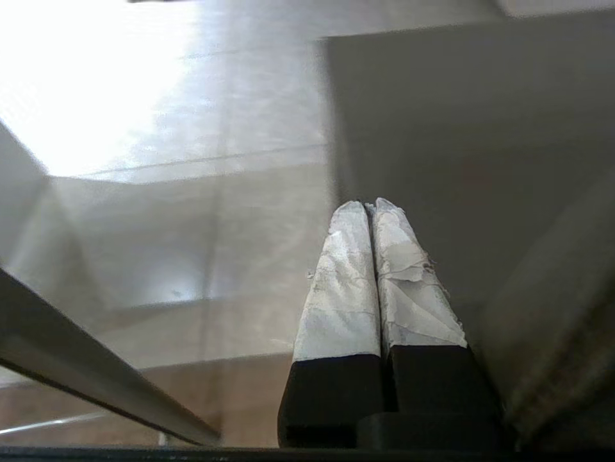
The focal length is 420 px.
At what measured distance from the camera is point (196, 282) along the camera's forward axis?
0.97 m

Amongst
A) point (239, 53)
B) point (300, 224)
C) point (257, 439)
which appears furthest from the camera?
point (239, 53)

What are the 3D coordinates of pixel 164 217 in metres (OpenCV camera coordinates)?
(-0.372, -0.037, 1.112)

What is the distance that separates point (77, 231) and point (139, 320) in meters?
0.36

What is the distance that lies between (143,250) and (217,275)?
21.7cm

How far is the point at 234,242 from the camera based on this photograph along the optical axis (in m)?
1.03

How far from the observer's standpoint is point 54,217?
1.16m

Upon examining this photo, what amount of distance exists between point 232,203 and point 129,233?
27.0 cm

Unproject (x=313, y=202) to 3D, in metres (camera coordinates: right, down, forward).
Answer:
(0.016, -0.074, 1.085)

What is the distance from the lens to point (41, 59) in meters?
1.74

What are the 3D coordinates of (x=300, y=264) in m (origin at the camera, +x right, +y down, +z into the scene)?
(-0.016, 0.077, 0.971)

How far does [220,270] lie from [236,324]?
149mm

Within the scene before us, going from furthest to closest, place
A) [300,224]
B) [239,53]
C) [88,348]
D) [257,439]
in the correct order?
[239,53] → [300,224] → [257,439] → [88,348]

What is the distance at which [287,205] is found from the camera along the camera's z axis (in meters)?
1.09

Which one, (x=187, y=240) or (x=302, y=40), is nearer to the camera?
(x=187, y=240)

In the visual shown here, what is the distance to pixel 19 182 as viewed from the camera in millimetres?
1144

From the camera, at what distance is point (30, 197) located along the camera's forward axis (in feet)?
3.86

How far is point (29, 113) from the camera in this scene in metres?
1.50

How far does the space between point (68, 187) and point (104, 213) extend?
182 millimetres

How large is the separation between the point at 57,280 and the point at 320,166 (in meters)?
0.72

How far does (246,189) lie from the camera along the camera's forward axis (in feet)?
3.75

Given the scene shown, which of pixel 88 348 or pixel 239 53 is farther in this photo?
pixel 239 53
